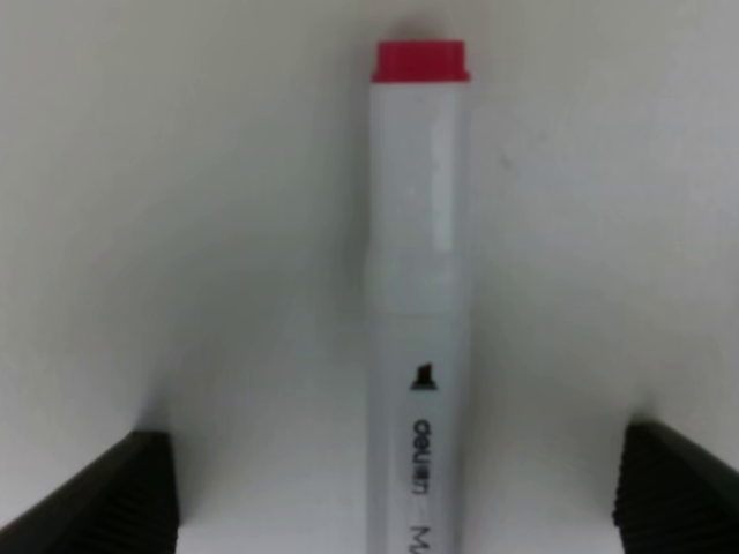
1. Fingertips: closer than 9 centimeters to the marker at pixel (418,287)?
Yes
